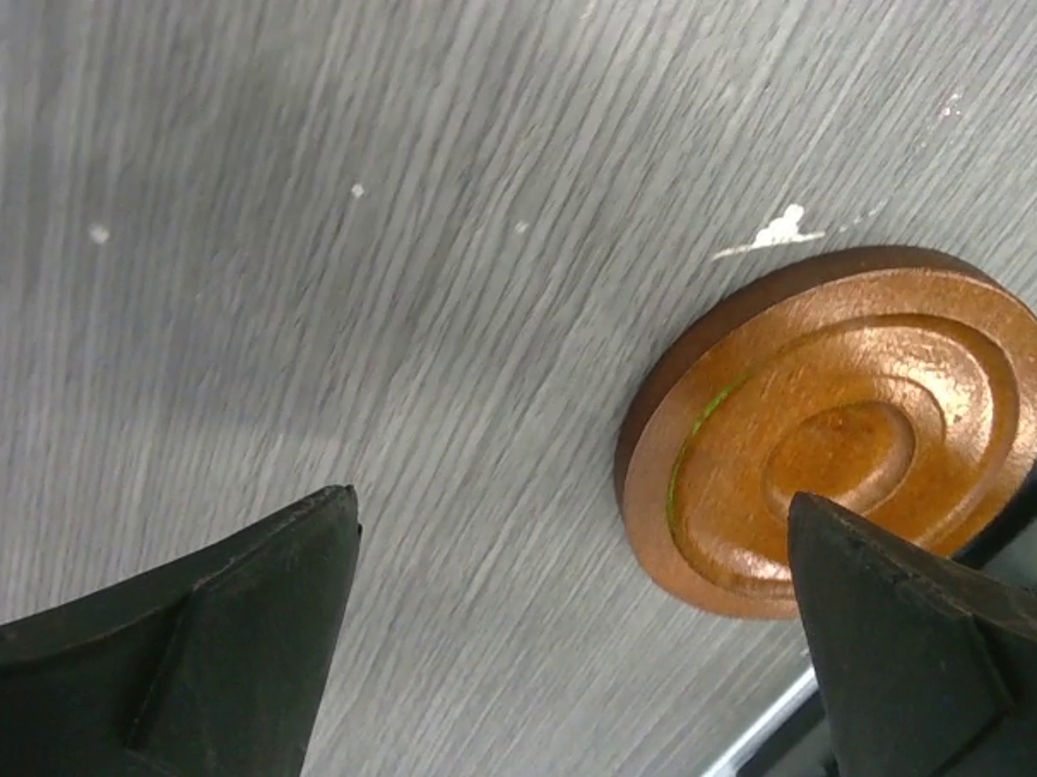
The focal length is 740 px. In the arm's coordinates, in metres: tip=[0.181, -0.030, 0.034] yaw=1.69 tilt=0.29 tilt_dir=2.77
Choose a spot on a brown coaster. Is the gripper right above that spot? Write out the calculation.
Brown coaster: at (858, 384)
Spot straight below the gripper: (555, 424)
Offset right in the image ≈ 0.069 m
Offset up in the image ≈ 0.010 m
Image right, in the arm's axes = (cos(yaw), sin(yaw)) = (cos(1.69), sin(1.69)) = (-0.119, 0.993)
Image up, in the arm's axes = (-sin(yaw), cos(yaw)) = (-0.993, -0.119)
Move = offset right × image right + offset up × image up = 0.069 × (-0.119, 0.993) + 0.010 × (-0.993, -0.119) = (-0.018, 0.067) m
New position = tip + move = (0.181, -0.030) + (-0.018, 0.067) = (0.163, 0.037) m
Distance to move = √((-0.018)² + 0.067²) = 0.069 m
Lined up (within 0.02 m)? 0.069 ≥ 0.02, so no
